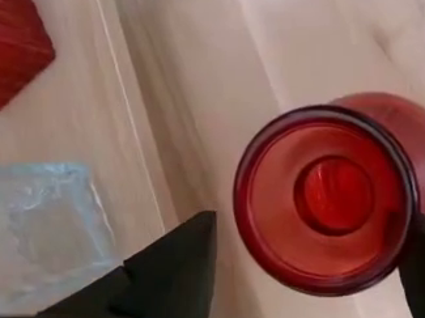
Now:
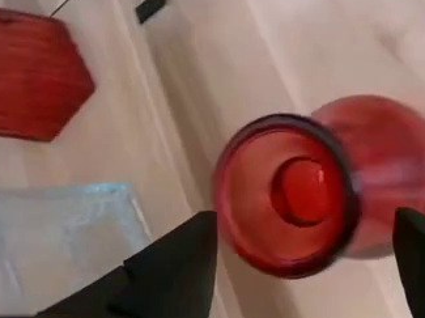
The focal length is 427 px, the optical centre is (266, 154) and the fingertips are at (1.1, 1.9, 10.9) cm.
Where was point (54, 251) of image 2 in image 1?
out of view
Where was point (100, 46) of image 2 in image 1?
[63, 10]
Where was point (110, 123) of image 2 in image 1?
[70, 98]
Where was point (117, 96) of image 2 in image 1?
[80, 68]
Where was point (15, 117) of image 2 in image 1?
out of view
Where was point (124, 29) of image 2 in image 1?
out of view
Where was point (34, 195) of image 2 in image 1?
out of view
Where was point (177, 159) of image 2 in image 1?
[145, 143]
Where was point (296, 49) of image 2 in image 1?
[282, 37]
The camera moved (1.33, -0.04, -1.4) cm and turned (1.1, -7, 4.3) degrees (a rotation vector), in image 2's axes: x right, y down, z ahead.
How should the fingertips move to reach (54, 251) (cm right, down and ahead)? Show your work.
Match in image 1: out of view, so can't triangulate
Depth by eye ≈ 17.2 cm
Right of the camera = (x - centre x) · depth / focal length = (54 - 266) · 17.2 / 427 = -8.5 cm
Down from the camera = (y - centre y) · depth / focal length = (251 - 154) · 17.2 / 427 = 3.9 cm
From the fingertips = (right, down, depth) - fingertips = (-8.5, 3.9, 17.2) - (1.1, 1.9, 10.9) = (-9.6, 2.0, 6.3) cm
Would the fingertips close on that exact spot? no
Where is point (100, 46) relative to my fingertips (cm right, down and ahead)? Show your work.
Match in image 1: (63, 10)
Lens distortion: small
Corrected for the turn = (63, 10) rotated by (-1.1, 7, -4.3) degrees = (115, 39)
Parallax in x = 115 - 100 = 15 px
Pixels from centre = 115 - 266 = -151 px
Depth = (focal length · move right - pixels from centre · move ahead) / parallax = (427 · 1.33 - (-151) · (-1.4)) / 15 = (567.91 - 211.4) / 15 = 356.51 / 15 = 23.8 cm
Right of the camera ≈ -9.4 cm
Down from the camera ≈ -6.1 cm
From the fingertips = (right, down, depth) - fingertips = (-9.4, -6.1, 23.8) - (1.1, 1.9, 10.9) = (-10.5, -8.0, 12.9) cm
Would the fingertips close on that exact spot? no
